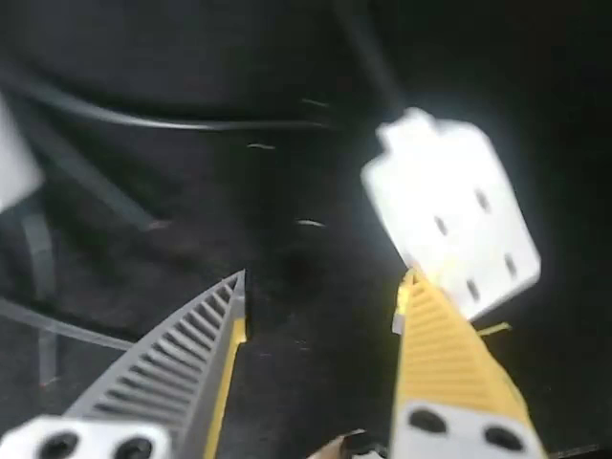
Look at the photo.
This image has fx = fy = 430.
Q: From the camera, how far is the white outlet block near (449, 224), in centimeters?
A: That's 12.8 cm.
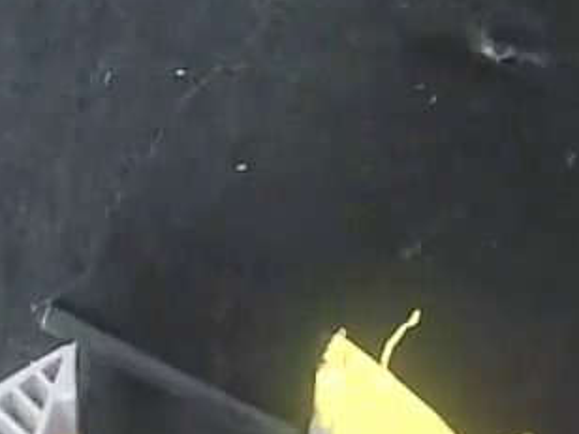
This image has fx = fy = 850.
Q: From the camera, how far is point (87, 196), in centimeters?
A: That's 13.4 cm.
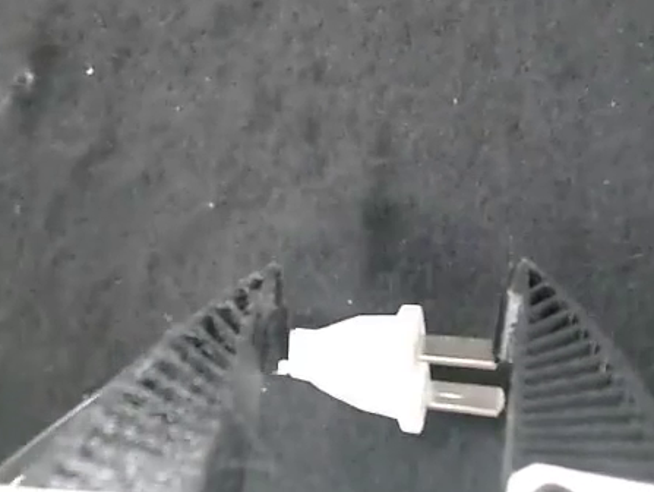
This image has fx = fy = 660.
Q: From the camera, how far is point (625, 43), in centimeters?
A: That's 13.2 cm.
